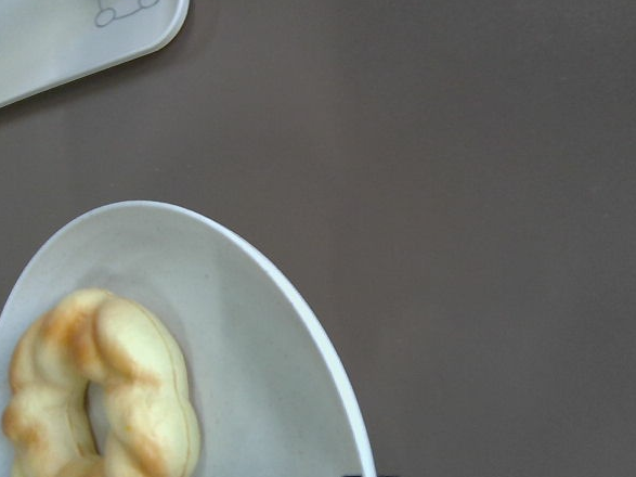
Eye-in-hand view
[request] Which has the larger depth value, the spot at pixel (232, 134) or the spot at pixel (51, 218)?
[reply] The spot at pixel (51, 218)
[request] Estimate the depth separation of the spot at pixel (236, 47) relative to the spot at pixel (521, 14). A rough figure will do. Don't use digits.
[reply] Seventy millimetres
[request] Determine whether the spot at pixel (250, 476) or the spot at pixel (553, 27) is closer to the camera.
[reply] The spot at pixel (250, 476)
[request] What's the camera depth reading for the spot at pixel (415, 171)? A rough figure will do. Don't use digits.
[reply] Two hundred sixty-four millimetres
[request] How far is the spot at pixel (521, 14) from the spot at pixel (250, 476)? A rough figure will do. Don't use digits.
[reply] Two hundred thirty-six millimetres
